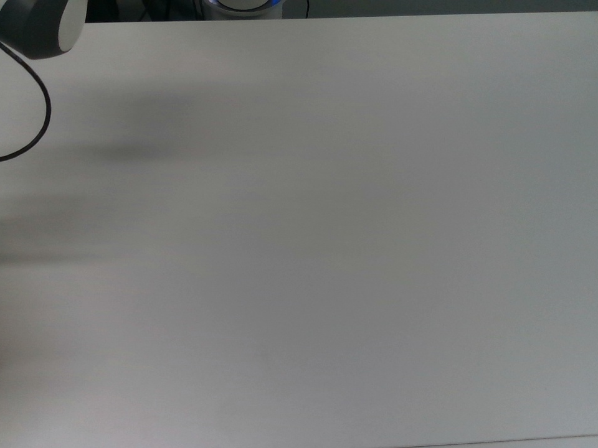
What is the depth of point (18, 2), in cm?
55.0
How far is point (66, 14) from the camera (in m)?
0.571
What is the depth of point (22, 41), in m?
0.571
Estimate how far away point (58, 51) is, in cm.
59.9
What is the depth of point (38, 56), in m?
0.595
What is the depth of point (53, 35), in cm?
57.4
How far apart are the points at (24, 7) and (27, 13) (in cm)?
0.6
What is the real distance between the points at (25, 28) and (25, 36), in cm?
0.8
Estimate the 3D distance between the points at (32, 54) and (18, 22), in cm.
4.4
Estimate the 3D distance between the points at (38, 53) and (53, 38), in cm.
2.7
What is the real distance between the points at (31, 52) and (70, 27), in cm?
5.1
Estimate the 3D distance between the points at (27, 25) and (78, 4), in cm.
5.8
